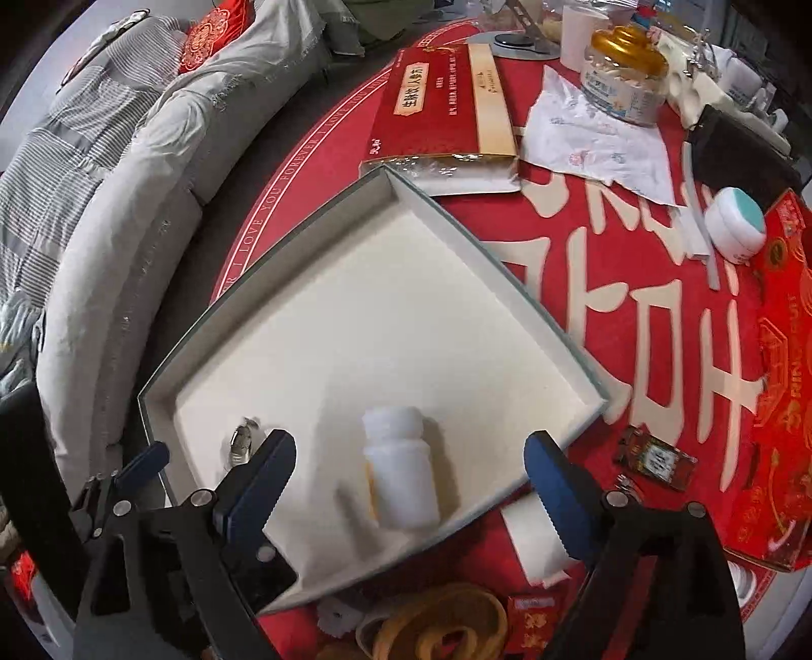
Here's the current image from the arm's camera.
Taking the camera as the origin, where is the white pill bottle? Express it as x, y, z in millimeters along x right, y up, z backward. -> [-4, -60, -142]
